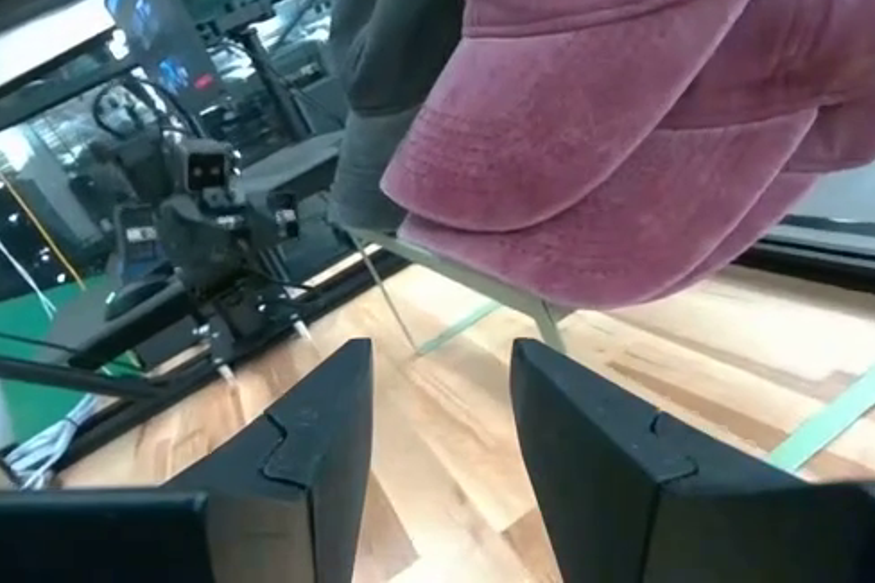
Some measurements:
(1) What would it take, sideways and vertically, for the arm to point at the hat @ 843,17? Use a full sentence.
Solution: The end effector points straight at the hat @ 843,17 after shifting 15 cm right and 7 cm up.
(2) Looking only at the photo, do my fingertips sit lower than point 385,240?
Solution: Yes.
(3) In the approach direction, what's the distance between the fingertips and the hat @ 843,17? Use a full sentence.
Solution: The approach-axis offset between the TCP and the hat @ 843,17 is 13 cm.
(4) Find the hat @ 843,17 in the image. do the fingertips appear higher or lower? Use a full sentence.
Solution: The fingertips are lower in the image.
